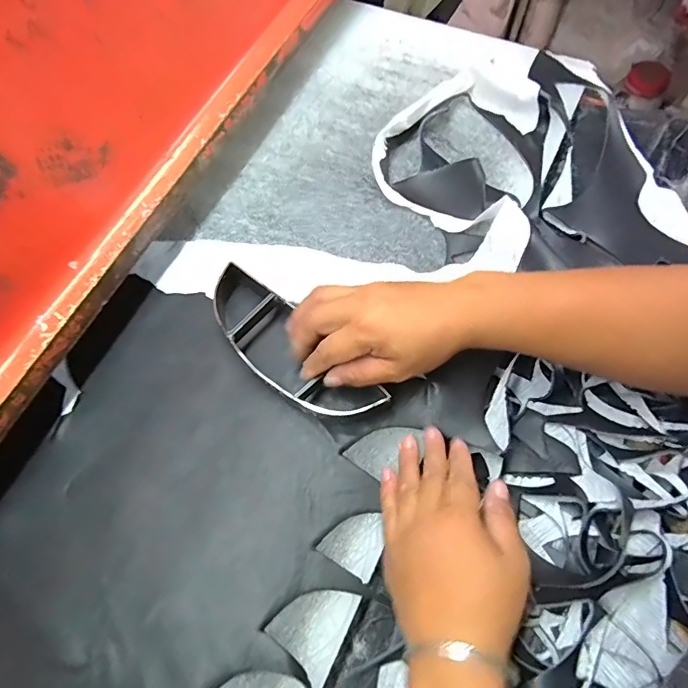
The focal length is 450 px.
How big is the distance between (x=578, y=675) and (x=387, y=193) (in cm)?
42.4

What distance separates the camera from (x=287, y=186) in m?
0.476

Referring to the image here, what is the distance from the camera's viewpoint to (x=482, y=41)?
0.549 meters

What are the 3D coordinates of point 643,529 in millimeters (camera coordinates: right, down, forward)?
(218, 135, 327)

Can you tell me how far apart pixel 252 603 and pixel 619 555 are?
26.4cm

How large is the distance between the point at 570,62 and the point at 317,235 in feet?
1.218

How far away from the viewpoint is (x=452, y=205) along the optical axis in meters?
0.454

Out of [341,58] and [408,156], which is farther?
[341,58]

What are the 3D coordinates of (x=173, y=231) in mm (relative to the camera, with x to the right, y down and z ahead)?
(-175, -116, 463)

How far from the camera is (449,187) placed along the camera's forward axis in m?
0.457

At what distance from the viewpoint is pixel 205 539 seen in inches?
13.84

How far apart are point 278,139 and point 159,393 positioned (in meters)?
0.309

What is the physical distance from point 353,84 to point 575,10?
1.497 meters

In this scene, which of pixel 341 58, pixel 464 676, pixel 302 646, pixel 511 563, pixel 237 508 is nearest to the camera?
pixel 464 676

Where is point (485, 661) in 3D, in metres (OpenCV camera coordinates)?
(0.080, 0.178, 0.252)

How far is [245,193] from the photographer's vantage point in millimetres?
477

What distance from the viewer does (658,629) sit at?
11.79 inches

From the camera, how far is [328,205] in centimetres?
46.7

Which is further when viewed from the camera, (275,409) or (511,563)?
(275,409)

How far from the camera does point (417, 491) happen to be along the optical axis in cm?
32.4

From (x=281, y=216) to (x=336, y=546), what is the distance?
31.7 centimetres

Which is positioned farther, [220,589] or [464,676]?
[220,589]

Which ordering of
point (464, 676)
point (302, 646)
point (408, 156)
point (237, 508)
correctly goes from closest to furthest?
point (464, 676)
point (302, 646)
point (237, 508)
point (408, 156)
